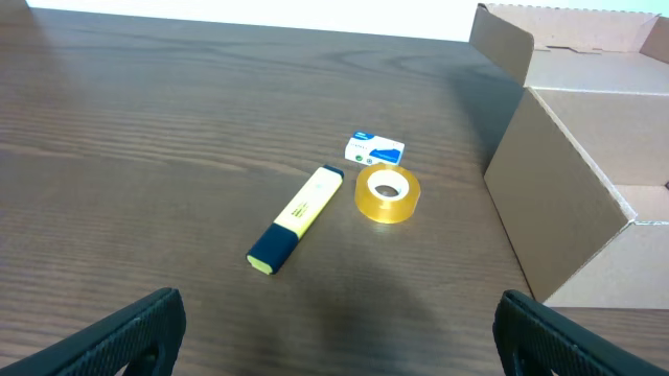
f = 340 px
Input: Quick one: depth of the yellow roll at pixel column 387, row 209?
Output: Approx. 281 millimeters
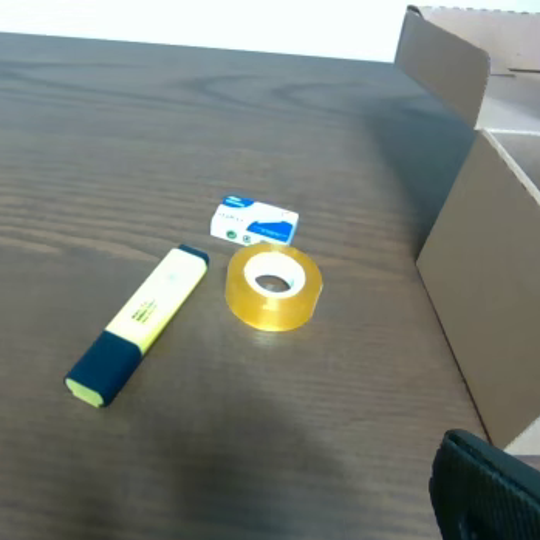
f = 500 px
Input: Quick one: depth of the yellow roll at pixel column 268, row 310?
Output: Approx. 281 millimeters
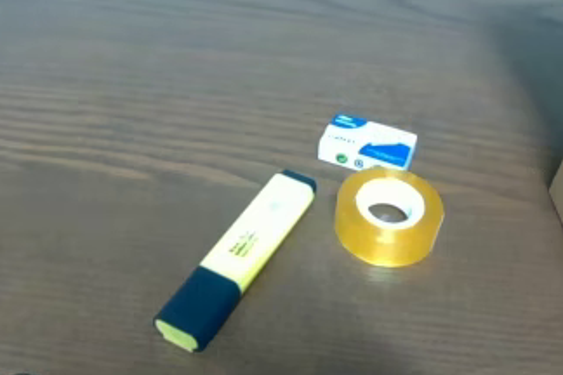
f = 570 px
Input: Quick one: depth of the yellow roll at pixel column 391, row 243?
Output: Approx. 281 millimeters
